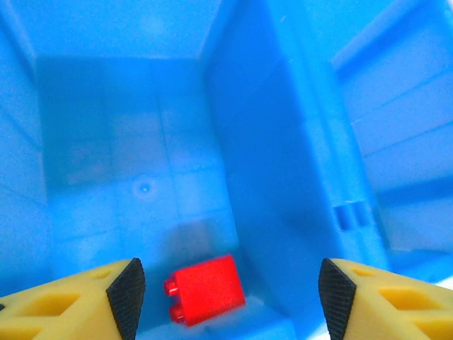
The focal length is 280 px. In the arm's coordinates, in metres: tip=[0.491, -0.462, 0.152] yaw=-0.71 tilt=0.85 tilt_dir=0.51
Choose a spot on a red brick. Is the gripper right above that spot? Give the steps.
Red brick: pixel (205, 289)
Spot straight below the gripper: (181, 270)
Gap right in the picture: about 0.015 m
Gap up in the picture: about -0.011 m
Picture right, in the arm's axes = (cos(yaw), sin(yaw)) = (cos(-0.71), sin(-0.71)) = (0.758, -0.652)
Picture up, in the arm's axes = (-sin(yaw), cos(yaw)) = (0.652, 0.758)
Move = gap right * picture right + gap up * picture up = 0.015 * (0.758, -0.652) + (-0.011) * (0.652, 0.758) = (0.004, -0.018) m
Target = tip + move = (0.491, -0.462) + (0.004, -0.018) = (0.495, -0.480) m
Length of the move = sqrt(0.004^2 + (-0.018)^2) = 0.018 m
Lined up (within 0.02 m)? 0.018 < 0.02, so yes
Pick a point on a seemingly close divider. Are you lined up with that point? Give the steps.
Seemingly close divider: pixel (261, 177)
Spot straight below the gripper: (181, 270)
Gap right in the picture: about 0.041 m
Gap up in the picture: about 0.054 m
Picture right, in the arm's axes = (cos(yaw), sin(yaw)) = (cos(-0.71), sin(-0.71)) = (0.758, -0.652)
Picture up, in the arm's axes = (-sin(yaw), cos(yaw)) = (0.652, 0.758)
Move = gap right * picture right + gap up * picture up = 0.041 * (0.758, -0.652) + 0.054 * (0.652, 0.758) = (0.066, 0.014) m
Target = tip + move = (0.491, -0.462) + (0.066, 0.014) = (0.557, -0.448) m
Length of the move = sqrt(0.066^2 + 0.014^2) = 0.067 m
Lined up (within 0.02 m)? 0.067 >= 0.02, so no
